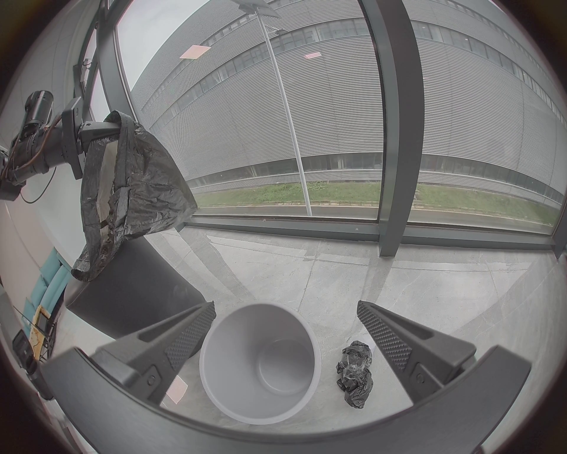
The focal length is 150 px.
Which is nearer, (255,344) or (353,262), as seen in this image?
(255,344)

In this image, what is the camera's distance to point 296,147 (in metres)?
0.536

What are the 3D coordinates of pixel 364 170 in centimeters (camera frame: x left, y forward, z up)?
(-30.6, 50.2, 21.1)

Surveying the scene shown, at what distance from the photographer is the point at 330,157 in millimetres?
519

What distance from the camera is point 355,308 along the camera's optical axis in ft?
1.421

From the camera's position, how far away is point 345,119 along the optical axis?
40.7 cm

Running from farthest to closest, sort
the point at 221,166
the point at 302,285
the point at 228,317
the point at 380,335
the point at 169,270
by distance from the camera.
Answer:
the point at 221,166, the point at 302,285, the point at 169,270, the point at 228,317, the point at 380,335

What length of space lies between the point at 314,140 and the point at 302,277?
0.516 m

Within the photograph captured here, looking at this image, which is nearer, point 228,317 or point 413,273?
point 228,317

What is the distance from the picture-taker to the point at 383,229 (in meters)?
0.502

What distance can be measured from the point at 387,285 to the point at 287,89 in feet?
2.460

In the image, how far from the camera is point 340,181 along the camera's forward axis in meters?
0.567

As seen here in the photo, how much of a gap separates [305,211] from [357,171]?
309 millimetres

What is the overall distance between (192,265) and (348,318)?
2.733 ft

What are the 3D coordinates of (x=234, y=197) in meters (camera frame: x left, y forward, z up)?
(0.277, 0.860, 0.176)

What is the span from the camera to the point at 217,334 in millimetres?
271

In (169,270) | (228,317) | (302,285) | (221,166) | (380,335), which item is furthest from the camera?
(221,166)

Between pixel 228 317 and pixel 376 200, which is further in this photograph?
pixel 376 200

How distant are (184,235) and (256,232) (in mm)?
677

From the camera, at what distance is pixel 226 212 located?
0.979 metres

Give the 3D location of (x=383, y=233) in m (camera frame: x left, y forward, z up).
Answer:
(-0.379, 0.508, -0.022)

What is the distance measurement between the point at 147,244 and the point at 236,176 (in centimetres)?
52.7

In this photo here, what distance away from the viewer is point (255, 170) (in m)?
0.681
